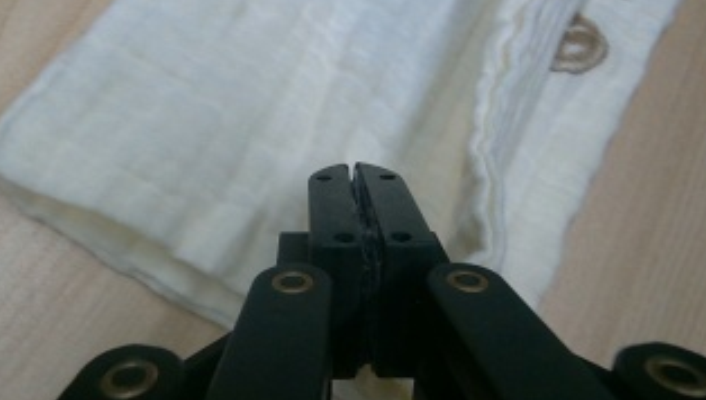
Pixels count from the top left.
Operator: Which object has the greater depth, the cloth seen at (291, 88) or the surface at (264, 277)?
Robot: The cloth seen at (291, 88).
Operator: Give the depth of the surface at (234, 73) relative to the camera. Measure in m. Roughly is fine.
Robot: ~0.13 metres.
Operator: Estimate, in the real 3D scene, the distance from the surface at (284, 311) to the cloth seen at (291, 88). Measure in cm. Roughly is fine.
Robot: ~8 centimetres.
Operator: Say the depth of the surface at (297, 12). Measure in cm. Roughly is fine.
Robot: ~15 centimetres.
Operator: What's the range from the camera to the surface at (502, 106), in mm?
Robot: ~148 millimetres.
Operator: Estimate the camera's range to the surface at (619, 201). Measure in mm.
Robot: ~152 millimetres.
